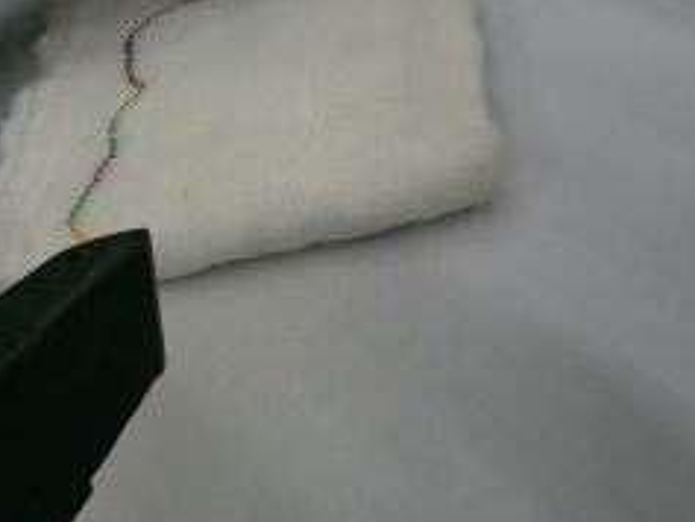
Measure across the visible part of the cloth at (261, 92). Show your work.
Actual size ≈ 14.3 cm
Edge pixels: (0, 146), (480, 47)
Size in pixels = sqrt((480 - 0)^2 + (146 - 47)^2) = 490 px
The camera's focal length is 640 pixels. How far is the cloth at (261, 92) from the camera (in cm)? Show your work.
Depth = focal length * actual size / size in pixels = 640 * 14.3 / 490 = 18.7 cm
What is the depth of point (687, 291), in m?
0.143
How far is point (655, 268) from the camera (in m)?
0.148
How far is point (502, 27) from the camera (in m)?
0.202
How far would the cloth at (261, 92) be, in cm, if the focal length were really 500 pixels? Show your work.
Depth = focal length * actual size / size in pixels = 500 * 14.3 / 490 = 14.6 cm
